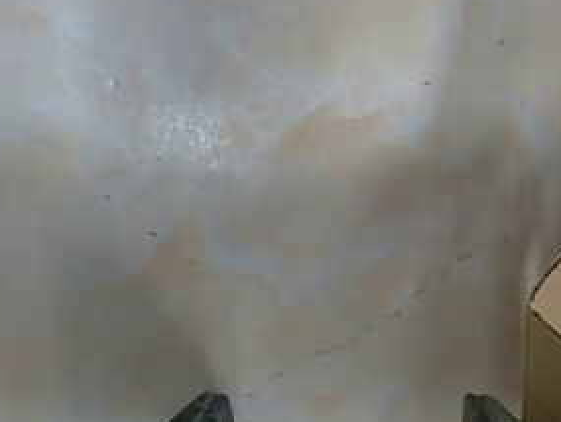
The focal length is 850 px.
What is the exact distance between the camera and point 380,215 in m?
0.158

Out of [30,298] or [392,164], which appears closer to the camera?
[30,298]

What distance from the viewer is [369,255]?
0.522 feet

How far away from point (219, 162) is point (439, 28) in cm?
4.8

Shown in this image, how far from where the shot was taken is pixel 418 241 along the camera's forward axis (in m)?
0.164

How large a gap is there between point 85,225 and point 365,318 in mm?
58

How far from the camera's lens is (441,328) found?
172mm

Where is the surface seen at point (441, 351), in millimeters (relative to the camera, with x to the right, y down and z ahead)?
(34, 29, 174)

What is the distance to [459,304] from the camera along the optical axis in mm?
173

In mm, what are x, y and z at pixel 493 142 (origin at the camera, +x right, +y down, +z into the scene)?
(42, -13, 167)

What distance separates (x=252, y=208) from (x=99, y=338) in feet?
0.109

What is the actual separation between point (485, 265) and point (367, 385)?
35 millimetres

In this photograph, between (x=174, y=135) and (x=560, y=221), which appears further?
(x=560, y=221)

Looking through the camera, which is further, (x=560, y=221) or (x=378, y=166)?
(x=560, y=221)

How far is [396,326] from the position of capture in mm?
166

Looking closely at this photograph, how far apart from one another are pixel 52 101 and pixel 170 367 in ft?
0.158

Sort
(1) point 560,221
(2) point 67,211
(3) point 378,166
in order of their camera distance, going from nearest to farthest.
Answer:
1. (2) point 67,211
2. (3) point 378,166
3. (1) point 560,221

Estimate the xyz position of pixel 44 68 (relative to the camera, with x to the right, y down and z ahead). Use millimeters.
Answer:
(-33, -20, 125)

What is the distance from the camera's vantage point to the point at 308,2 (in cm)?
14.2

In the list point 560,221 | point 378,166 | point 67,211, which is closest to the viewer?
point 67,211

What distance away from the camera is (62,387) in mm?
137

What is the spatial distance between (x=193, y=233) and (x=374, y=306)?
0.136 feet

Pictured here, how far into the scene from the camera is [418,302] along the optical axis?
0.168m
